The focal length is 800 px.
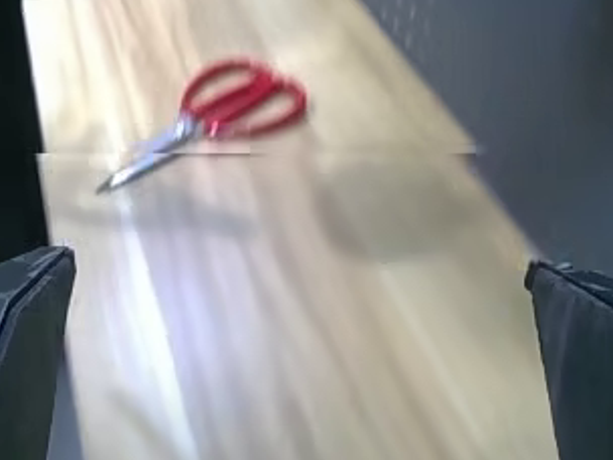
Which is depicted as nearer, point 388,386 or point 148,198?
point 388,386

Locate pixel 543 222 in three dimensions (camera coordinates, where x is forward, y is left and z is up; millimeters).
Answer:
(511, -146, 4)

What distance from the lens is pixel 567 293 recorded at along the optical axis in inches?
4.57

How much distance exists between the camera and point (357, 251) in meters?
0.494

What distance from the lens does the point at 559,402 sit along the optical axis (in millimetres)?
118

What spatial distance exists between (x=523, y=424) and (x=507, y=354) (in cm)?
4.6

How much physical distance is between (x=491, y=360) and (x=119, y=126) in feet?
1.000

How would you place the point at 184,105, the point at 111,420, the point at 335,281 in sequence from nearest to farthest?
the point at 111,420 → the point at 335,281 → the point at 184,105

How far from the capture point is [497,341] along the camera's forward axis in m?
0.448

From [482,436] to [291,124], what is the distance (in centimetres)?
27.7

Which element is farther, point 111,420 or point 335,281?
point 335,281

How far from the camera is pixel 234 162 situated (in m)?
0.550

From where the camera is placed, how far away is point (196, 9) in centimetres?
71.0

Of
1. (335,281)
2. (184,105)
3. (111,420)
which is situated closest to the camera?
(111,420)

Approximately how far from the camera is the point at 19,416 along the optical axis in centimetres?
9.5

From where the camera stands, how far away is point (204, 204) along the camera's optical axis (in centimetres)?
51.4

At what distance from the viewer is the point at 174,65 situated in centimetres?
63.8

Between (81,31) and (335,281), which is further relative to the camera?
(81,31)

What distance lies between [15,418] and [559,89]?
17.04 inches

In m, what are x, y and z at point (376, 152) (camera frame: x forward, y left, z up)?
(0.569, -0.048, 0.054)

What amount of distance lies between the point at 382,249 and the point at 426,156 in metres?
0.104

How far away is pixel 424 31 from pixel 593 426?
54.5 cm

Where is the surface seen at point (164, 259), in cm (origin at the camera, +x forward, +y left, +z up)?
(47.5, 8.5, -1.8)
